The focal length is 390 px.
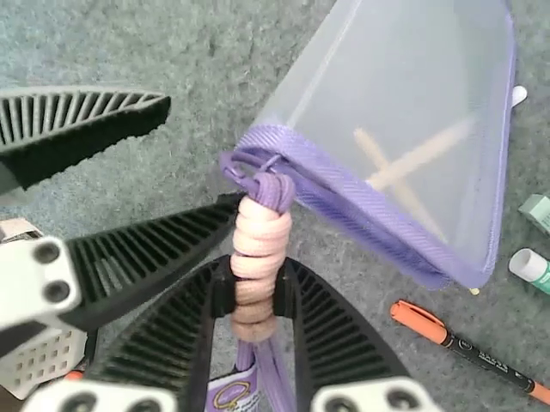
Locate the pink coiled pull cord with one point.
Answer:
(259,257)

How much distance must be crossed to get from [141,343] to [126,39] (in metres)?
0.249

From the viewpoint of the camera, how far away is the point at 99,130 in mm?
128

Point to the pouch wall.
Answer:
(412, 94)

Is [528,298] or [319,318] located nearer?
[319,318]

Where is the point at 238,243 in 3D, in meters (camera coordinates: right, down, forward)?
(-0.014, 0.011, 0.119)

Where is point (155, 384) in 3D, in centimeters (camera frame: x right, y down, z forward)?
(-2.5, 3.5, 7.6)

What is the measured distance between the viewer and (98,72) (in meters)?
0.273

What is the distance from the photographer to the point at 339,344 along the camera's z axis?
0.089 metres

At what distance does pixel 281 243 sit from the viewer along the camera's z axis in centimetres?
12.1

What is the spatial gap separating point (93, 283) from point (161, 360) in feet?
0.122

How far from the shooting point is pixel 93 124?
124mm

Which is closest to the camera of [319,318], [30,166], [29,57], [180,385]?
[180,385]

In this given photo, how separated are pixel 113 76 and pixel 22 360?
20.4 cm

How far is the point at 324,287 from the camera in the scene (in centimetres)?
11.1

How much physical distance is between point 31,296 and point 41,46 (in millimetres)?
248

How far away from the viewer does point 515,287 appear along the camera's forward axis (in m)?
0.280

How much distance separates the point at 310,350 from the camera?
0.289 feet

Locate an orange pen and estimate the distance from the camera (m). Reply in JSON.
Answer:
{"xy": [464, 343], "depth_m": 0.274}

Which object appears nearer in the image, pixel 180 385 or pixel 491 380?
pixel 180 385
